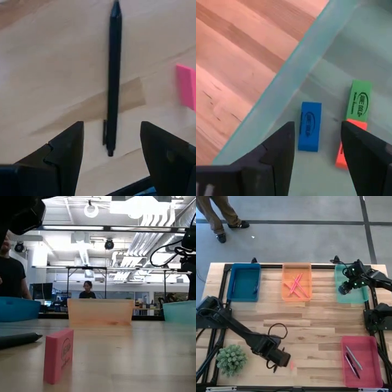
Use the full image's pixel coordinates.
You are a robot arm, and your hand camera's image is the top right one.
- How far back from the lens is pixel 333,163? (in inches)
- Pixel 333,163 has a depth from the camera of 7.0 inches.
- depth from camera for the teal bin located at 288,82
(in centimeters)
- The estimated depth of the teal bin located at 288,82 from the camera is 19.3 centimeters.
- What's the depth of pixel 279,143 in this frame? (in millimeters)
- The camera sees pixel 279,143 at a depth of 76 millimeters.
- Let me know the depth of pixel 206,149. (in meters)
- Pixel 206,149 appears at a camera distance of 0.195 meters.
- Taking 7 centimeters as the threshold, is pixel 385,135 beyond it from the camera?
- Yes
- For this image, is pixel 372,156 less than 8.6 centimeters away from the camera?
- Yes
